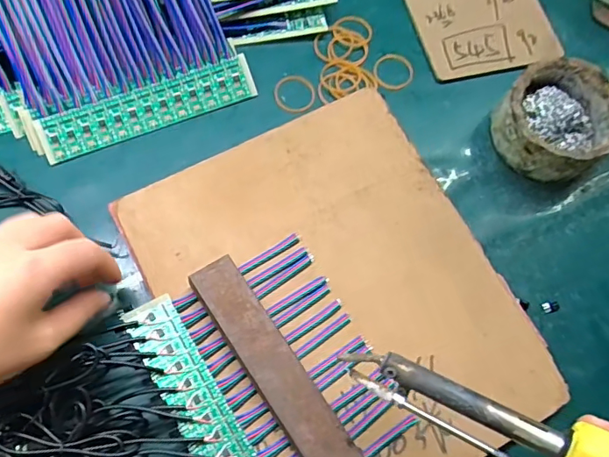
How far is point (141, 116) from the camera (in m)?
0.38
